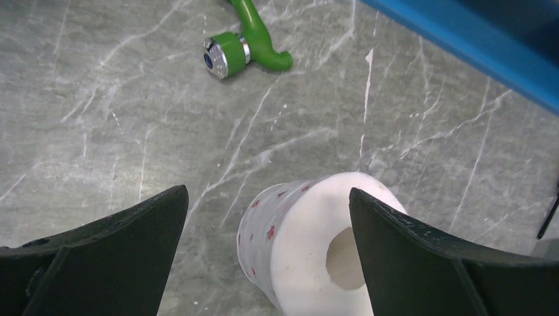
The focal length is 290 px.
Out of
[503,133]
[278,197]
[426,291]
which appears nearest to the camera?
[426,291]

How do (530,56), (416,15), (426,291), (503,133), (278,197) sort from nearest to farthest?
(426,291), (278,197), (416,15), (503,133), (530,56)

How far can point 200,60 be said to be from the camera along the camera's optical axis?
0.925ft

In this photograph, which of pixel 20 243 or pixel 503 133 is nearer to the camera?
pixel 20 243

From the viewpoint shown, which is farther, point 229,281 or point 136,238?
point 229,281

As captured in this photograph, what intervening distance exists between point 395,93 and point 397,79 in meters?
0.021

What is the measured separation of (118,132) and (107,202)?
0.201 ft

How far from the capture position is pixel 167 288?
0.808 feet

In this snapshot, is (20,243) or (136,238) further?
(20,243)

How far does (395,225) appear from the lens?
0.094m

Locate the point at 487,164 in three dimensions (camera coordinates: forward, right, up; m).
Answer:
(0.401, 0.297, -0.006)

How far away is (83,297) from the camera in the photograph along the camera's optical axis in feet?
0.230

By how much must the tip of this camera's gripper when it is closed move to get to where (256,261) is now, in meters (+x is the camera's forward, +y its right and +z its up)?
(0.048, -0.009, -0.053)

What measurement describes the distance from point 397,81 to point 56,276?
38.5 centimetres

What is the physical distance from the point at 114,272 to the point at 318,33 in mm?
324

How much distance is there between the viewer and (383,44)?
365 mm

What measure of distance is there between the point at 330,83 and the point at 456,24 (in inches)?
9.11

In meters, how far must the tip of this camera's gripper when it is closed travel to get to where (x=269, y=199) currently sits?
0.085

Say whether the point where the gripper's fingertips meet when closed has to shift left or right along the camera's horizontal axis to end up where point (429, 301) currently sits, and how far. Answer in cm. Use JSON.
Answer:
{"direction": "right", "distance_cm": 4.5}

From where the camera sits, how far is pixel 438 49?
15.69 inches

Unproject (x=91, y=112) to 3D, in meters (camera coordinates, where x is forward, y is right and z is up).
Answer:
(0.244, -0.162, 0.041)

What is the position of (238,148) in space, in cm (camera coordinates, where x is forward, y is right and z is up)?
(28.4, -4.0, 1.1)

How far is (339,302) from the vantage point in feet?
0.573

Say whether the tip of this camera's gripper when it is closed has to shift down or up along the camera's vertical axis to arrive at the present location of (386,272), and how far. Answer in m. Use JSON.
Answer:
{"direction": "down", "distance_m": 0.022}

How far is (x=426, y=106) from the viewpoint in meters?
0.375

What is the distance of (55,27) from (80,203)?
154mm

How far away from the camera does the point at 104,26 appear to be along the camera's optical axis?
25.7cm
